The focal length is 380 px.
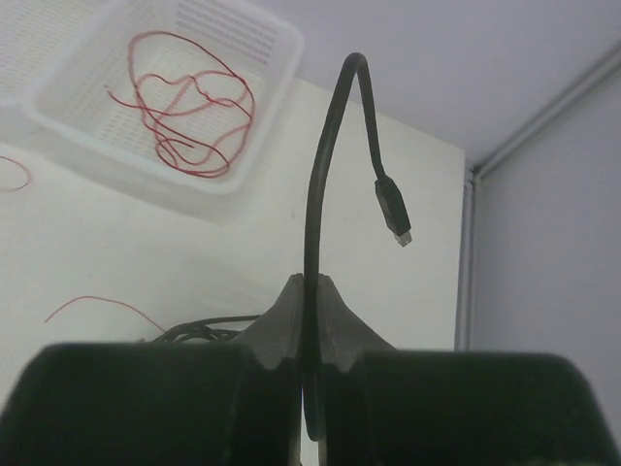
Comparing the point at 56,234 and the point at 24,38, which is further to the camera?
the point at 24,38

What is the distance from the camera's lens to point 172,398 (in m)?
0.03

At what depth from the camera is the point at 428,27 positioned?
0.58 metres

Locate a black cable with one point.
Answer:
(312, 184)

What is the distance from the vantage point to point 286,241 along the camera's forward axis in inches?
22.00

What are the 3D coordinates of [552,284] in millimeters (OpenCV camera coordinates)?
(334, 65, 521)

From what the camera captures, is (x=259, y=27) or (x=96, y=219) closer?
(x=96, y=219)

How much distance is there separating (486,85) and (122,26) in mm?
577

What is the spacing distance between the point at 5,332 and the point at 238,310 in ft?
0.83

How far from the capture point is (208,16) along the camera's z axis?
0.61 m

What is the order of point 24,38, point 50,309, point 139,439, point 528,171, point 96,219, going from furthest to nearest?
point 528,171, point 24,38, point 96,219, point 50,309, point 139,439

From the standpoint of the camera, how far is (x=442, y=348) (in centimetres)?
56.1

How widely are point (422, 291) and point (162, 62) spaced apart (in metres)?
0.56

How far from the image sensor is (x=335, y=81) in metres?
0.69

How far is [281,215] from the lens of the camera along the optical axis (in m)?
0.57

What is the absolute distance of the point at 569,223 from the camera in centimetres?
53.2

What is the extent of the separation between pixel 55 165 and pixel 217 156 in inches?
8.44

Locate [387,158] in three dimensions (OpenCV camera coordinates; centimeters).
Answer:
(13.9, -14.4, 69.0)
